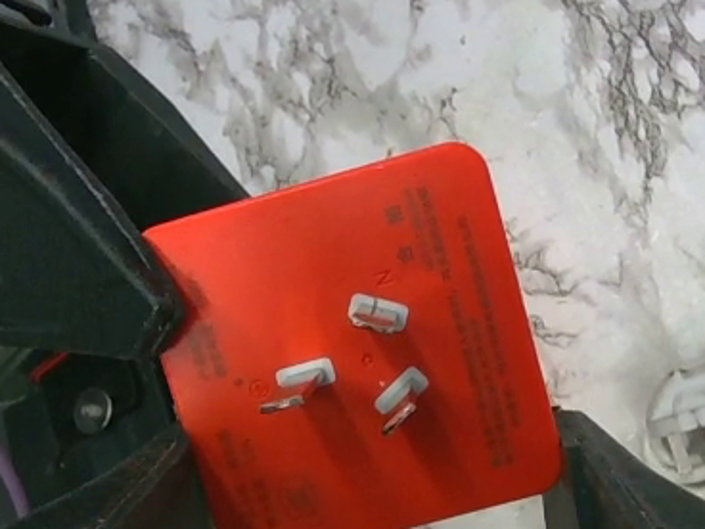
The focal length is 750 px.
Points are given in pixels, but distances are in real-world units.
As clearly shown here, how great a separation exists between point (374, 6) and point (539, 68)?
12.6 cm

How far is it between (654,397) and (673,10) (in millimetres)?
225

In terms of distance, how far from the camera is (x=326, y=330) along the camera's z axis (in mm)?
121

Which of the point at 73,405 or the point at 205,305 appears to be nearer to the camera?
the point at 205,305

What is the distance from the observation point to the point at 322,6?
1.720 feet

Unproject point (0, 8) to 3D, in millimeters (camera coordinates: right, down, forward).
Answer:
(-81, -59, 187)

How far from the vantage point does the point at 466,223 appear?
11.9 cm

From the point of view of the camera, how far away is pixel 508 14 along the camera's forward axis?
461 mm

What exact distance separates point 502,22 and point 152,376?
313 millimetres

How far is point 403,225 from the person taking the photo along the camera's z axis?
119 millimetres

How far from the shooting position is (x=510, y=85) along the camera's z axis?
1.465ft

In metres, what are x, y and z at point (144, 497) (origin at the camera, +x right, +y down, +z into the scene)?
(-0.027, 0.031, 0.100)

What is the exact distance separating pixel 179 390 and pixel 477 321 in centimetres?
4.9

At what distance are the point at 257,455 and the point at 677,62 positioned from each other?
372 mm

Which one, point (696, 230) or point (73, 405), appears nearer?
point (696, 230)

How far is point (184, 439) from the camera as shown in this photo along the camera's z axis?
0.12 meters

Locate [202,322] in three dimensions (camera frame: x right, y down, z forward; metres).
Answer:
(-0.024, 0.010, 0.123)

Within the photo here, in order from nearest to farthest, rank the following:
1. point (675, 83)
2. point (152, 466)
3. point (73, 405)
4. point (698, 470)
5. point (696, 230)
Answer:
1. point (152, 466)
2. point (698, 470)
3. point (696, 230)
4. point (675, 83)
5. point (73, 405)

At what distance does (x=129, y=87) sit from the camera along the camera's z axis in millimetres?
181

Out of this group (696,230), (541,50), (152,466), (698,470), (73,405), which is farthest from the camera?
(73,405)

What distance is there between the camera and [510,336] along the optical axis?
0.391 ft

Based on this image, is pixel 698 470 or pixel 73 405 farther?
pixel 73 405

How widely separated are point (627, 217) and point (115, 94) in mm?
294
